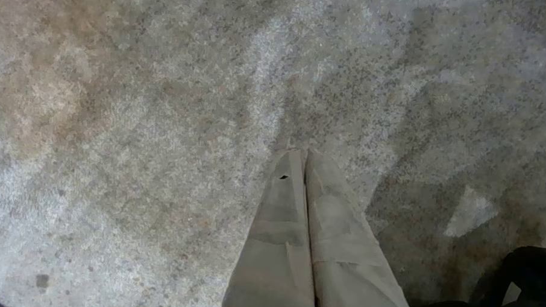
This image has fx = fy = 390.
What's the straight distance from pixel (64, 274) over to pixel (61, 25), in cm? About 31.5 centimeters, straight-line.
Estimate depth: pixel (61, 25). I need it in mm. The camera is 446 millimeters from pixel (61, 25).
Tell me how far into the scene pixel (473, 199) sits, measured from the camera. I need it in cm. The depth is 48.3 centimeters.
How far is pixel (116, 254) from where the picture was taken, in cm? It's about 49.8 centimeters away.
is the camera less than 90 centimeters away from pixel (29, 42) Yes
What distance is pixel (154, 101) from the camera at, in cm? Pixel (154, 101) sits about 46.1 centimeters away.
